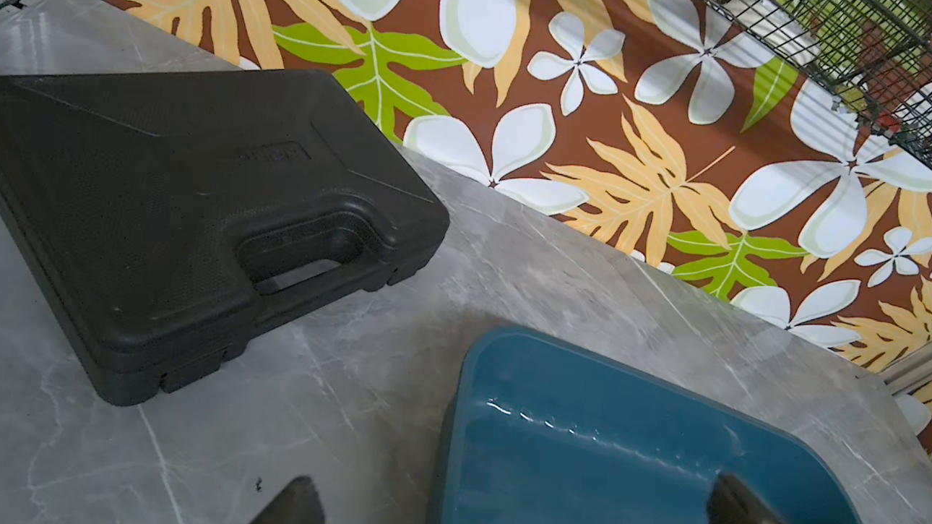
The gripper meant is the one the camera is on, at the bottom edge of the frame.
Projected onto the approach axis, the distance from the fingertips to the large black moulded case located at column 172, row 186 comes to 196 millimeters.
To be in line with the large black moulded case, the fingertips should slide 194 millimeters to the left.
